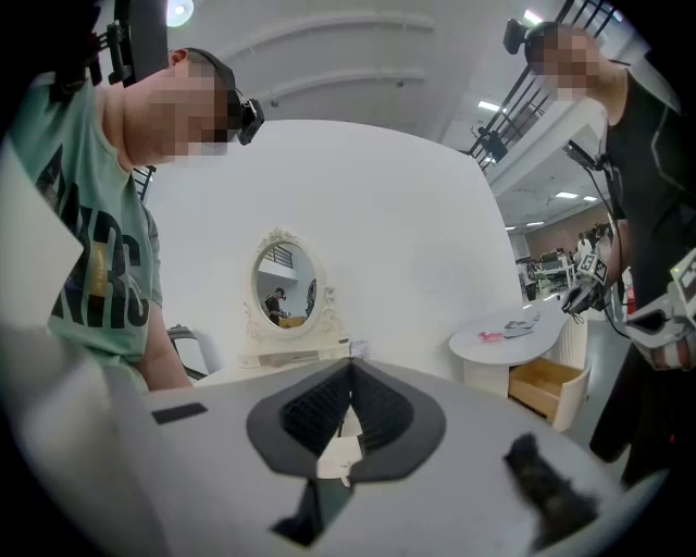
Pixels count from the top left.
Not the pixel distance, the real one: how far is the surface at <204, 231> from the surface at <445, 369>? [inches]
Close to 83.0 in.

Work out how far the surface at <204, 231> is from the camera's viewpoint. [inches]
Close to 42.6 in.

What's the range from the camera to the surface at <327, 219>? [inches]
41.2 in or so.

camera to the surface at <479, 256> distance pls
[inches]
The surface at <479, 256> sits about 39.3 in away.

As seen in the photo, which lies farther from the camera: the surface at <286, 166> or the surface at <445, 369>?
Farther: the surface at <286, 166>

